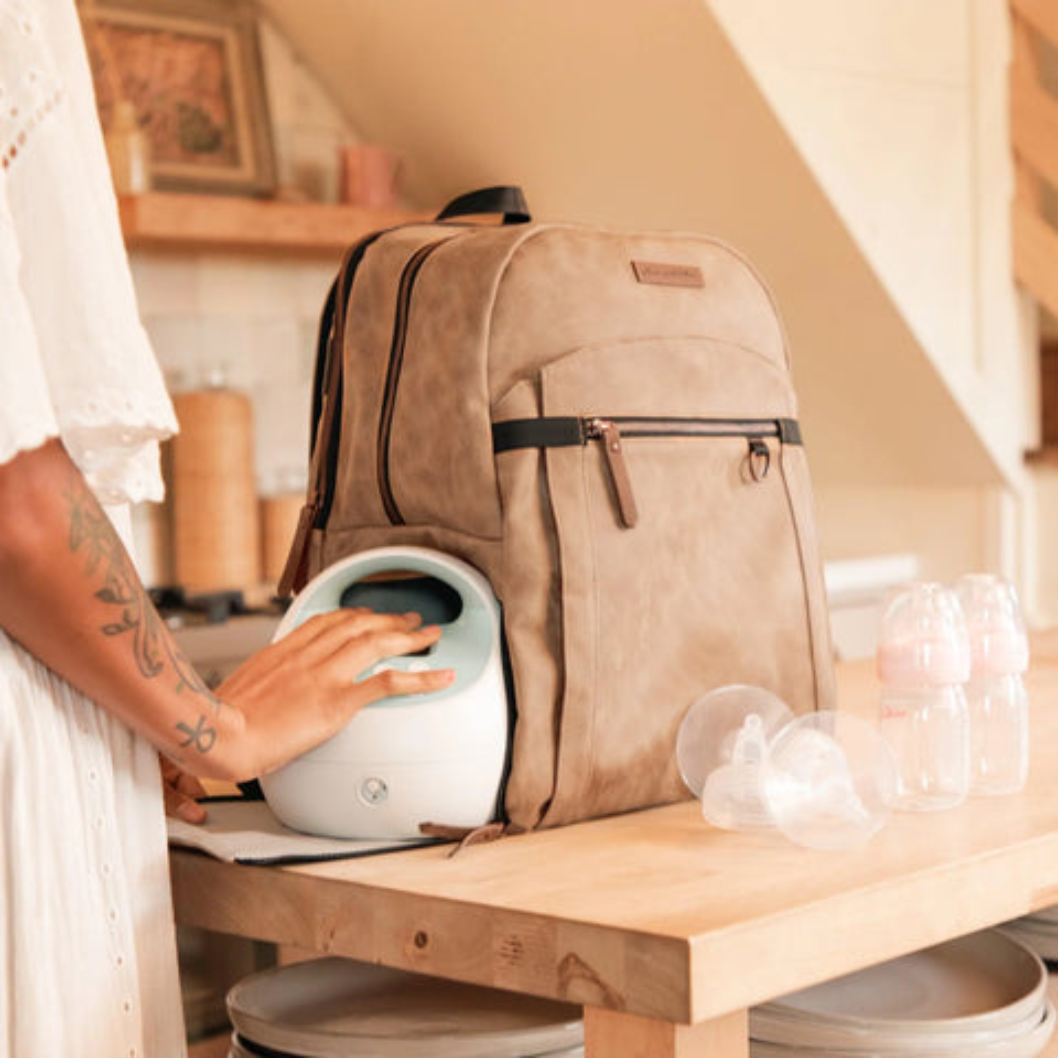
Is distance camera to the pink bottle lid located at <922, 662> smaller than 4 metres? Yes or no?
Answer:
Yes.
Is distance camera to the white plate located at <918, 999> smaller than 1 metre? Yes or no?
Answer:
No.
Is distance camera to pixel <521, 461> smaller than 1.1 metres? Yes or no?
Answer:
No.
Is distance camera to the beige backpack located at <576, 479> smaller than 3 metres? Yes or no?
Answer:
Yes.
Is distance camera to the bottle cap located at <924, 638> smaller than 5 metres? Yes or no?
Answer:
Yes.
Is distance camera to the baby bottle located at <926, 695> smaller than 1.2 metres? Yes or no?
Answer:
No.
